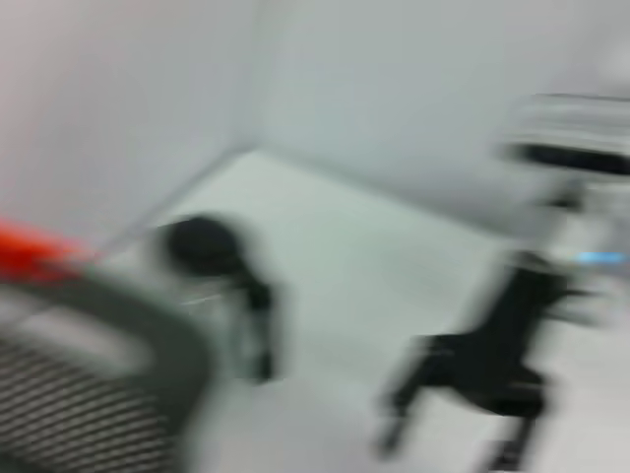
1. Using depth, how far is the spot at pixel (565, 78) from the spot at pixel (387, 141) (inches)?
roughly 9.2 in
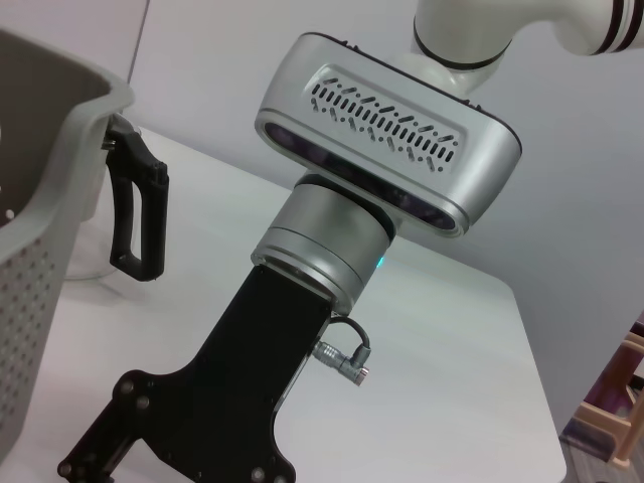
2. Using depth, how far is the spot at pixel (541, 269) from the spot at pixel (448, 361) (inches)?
roughly 13.7 in
